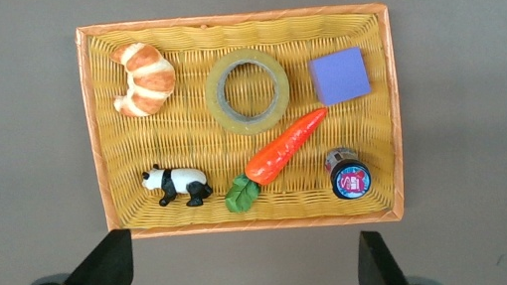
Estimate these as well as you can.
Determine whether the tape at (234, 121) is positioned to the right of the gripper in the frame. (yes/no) No.
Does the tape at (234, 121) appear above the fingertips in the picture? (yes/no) Yes.
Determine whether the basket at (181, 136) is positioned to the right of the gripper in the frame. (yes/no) No.
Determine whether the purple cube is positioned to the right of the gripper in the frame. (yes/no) Yes.
